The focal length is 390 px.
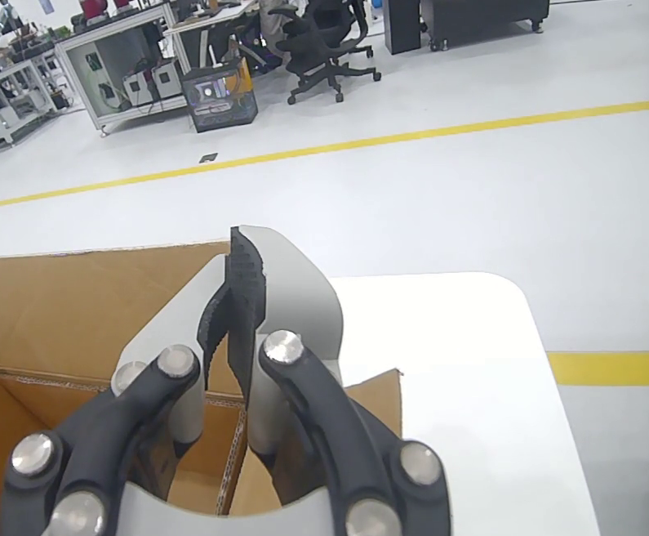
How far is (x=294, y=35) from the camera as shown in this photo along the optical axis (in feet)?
9.470

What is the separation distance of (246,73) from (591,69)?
2.141 metres

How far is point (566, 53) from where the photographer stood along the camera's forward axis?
2723mm

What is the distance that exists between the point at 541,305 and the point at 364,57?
2824 mm

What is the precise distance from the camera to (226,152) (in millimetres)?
2518

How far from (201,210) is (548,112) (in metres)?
1.860

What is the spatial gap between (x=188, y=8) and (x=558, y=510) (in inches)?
137.64

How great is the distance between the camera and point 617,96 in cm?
219.1

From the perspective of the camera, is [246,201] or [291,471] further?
[246,201]

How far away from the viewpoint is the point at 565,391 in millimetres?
1080

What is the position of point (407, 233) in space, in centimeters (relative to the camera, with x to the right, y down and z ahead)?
(31.0, -13.4, 163.3)

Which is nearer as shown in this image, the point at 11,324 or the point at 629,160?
the point at 11,324

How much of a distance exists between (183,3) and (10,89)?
288.3 centimetres

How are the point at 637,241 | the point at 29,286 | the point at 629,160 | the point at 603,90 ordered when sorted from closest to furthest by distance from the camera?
the point at 29,286
the point at 637,241
the point at 629,160
the point at 603,90

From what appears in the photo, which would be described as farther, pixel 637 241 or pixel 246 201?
pixel 246 201

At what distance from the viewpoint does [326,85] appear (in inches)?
121.11

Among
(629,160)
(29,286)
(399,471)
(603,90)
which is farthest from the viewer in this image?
(603,90)

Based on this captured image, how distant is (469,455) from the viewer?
15.60 inches

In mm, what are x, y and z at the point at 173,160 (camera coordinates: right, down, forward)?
(-1062, -751, 2588)

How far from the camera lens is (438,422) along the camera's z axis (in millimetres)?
423

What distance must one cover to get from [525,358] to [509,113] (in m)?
2.130

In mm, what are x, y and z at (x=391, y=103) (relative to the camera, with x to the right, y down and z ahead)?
(412, -1050, 2607)

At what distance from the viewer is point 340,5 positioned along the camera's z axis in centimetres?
256.5
